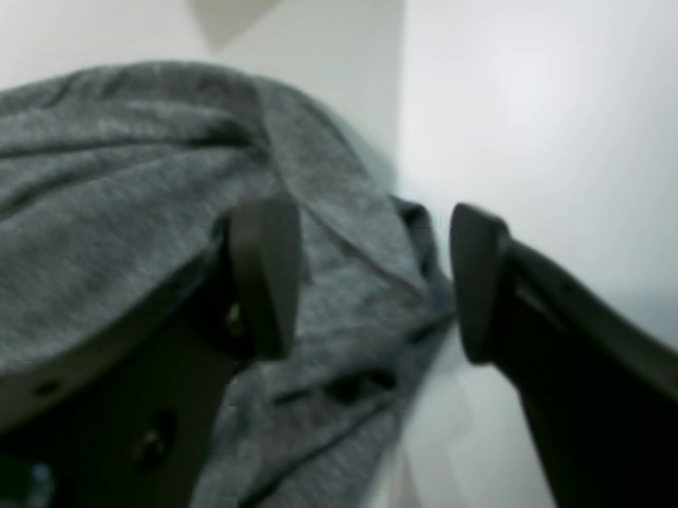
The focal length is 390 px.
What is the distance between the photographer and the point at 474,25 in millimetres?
259

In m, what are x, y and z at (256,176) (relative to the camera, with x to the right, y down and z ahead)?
(-0.044, -0.042, 0.215)

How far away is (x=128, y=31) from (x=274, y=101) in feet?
0.40

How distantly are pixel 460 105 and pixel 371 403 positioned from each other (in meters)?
0.19

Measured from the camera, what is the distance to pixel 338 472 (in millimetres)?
180

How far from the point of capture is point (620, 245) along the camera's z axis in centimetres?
22.2

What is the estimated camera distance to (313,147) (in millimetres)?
208

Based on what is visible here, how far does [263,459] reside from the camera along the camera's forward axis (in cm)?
17.9

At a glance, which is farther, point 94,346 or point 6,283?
point 6,283

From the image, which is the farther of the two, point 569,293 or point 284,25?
point 284,25

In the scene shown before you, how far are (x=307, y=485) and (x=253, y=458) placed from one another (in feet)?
0.09

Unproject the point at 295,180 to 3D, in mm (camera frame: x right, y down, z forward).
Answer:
(-22, -38, 205)

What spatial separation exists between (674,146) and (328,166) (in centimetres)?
23.3

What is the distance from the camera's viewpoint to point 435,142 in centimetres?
23.7

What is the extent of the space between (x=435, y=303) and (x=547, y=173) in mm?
119

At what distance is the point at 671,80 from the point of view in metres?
0.25

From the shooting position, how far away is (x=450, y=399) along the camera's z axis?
8.14 inches

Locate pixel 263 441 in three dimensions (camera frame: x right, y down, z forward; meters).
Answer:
(-0.034, 0.086, 0.181)

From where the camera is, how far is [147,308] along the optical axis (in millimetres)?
75

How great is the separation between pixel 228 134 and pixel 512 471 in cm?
23.8

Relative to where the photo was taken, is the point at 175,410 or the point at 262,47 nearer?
the point at 175,410
